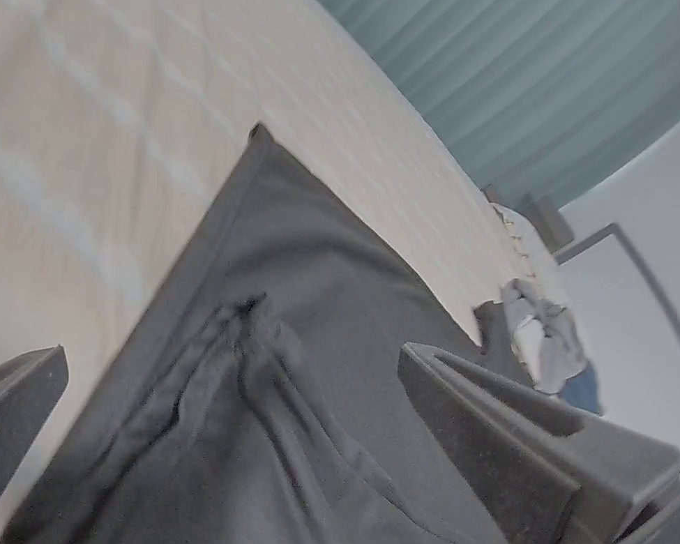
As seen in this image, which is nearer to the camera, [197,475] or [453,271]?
[197,475]

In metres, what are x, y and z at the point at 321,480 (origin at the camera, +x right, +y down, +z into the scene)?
(-0.004, 0.100, 0.171)

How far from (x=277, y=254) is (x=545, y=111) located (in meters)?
1.81

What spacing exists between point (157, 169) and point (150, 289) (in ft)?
0.23

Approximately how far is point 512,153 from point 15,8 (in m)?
1.96

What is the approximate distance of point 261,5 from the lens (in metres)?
0.48

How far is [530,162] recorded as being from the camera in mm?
1758

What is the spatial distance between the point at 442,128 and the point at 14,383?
5.899 feet

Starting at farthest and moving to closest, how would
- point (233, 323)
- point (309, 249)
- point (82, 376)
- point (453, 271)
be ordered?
1. point (453, 271)
2. point (309, 249)
3. point (233, 323)
4. point (82, 376)

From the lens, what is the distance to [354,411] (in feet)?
0.71

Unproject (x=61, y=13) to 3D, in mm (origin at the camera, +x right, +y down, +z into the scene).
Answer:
(-164, -154, 137)

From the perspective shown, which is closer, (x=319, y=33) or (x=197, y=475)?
(x=197, y=475)

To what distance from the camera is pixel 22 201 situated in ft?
0.33

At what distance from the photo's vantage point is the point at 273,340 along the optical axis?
0.18 m

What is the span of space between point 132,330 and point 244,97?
0.755 feet

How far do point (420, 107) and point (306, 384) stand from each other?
5.333 feet

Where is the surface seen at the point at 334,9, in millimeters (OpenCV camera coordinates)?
(37, -1055, 1257)

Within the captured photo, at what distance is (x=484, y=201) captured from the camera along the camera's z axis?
1380 millimetres

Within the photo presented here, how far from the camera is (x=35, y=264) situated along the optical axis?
0.10 meters

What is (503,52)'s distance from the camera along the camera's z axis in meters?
1.37

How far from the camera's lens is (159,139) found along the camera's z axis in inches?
6.90

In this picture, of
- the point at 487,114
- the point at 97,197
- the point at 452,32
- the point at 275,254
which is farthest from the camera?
the point at 487,114

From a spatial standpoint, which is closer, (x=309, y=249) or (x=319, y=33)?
(x=309, y=249)
